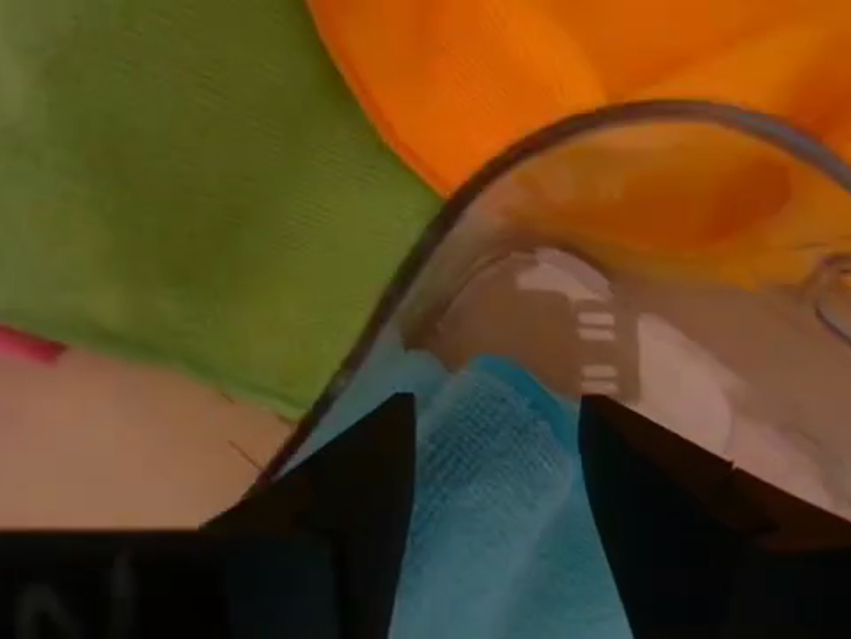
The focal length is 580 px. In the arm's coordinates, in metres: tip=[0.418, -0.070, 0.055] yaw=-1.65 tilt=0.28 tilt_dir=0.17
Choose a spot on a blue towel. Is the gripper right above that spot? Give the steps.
Blue towel: pixel (481, 515)
Spot straight below the gripper: (510, 408)
Error right in the image ≈ -0.006 m
Error up in the image ≈ -0.024 m
Image right, in the arm's axes = (cos(yaw), sin(yaw)) = (cos(-1.65), sin(-1.65)) = (-0.079, -0.997)
Image up, in the arm's axes = (-sin(yaw), cos(yaw)) = (0.997, -0.079)
Move = error right * image right + error up * image up = -0.006 * (-0.079, -0.997) + (-0.024) * (0.997, -0.079) = (-0.023, 0.008) m
Goal = tip + move = (0.418, -0.070) + (-0.023, 0.008) = (0.395, -0.062) m
Length of the move = sqrt((-0.023)^2 + 0.008^2) = 0.024 m
Lined up (within 0.02 m)? 0.024 >= 0.02, so no
